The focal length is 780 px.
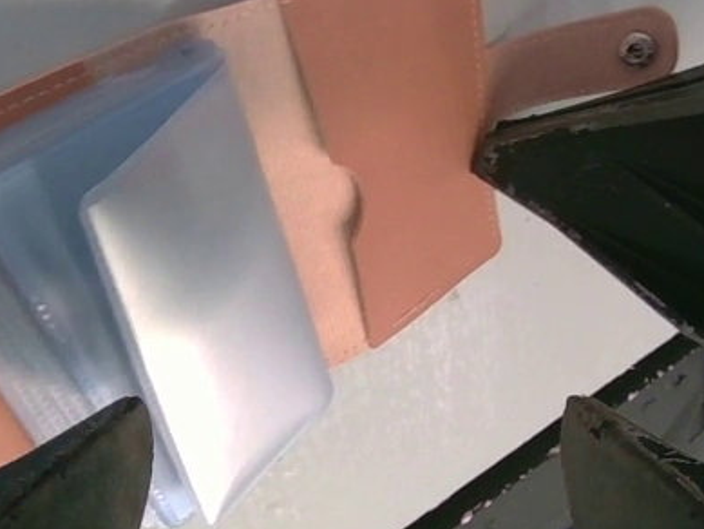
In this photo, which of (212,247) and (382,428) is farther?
(382,428)

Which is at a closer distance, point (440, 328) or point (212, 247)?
point (212, 247)

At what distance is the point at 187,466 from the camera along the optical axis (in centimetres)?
16.8

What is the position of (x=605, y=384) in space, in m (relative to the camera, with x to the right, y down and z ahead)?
(0.110, 0.052, 0.331)

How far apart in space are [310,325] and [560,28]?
0.114m

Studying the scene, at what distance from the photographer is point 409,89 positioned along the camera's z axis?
0.665 ft

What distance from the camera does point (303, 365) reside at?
0.642ft

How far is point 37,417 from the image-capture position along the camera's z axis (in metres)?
0.164

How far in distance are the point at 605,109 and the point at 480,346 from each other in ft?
0.319

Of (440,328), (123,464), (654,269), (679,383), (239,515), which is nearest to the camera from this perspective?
(123,464)

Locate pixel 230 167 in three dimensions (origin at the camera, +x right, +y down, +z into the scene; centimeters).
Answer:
(-2.5, -2.0, 16.6)

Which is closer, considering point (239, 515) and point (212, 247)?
point (212, 247)

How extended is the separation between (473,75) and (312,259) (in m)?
0.067

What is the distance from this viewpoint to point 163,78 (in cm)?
15.7

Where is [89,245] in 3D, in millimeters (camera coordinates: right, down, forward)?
(-45, -3, 136)

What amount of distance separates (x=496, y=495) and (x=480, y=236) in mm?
122

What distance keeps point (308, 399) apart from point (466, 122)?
0.289ft

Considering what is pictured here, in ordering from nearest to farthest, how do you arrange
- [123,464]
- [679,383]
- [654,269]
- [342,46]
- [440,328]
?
1. [123,464]
2. [342,46]
3. [654,269]
4. [440,328]
5. [679,383]

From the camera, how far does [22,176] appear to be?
13.2cm

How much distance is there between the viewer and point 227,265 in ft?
0.538

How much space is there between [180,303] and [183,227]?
1.5 centimetres

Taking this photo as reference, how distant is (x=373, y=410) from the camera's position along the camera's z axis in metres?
0.248

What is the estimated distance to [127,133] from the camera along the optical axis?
0.476 feet
